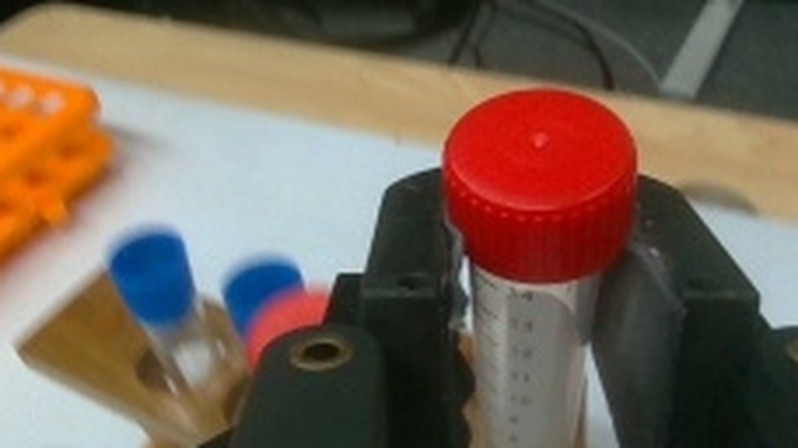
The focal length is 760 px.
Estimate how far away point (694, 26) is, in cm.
165.8
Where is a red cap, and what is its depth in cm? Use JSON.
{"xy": [540, 152], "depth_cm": 7.8}
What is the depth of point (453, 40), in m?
1.730
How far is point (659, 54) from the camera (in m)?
1.590
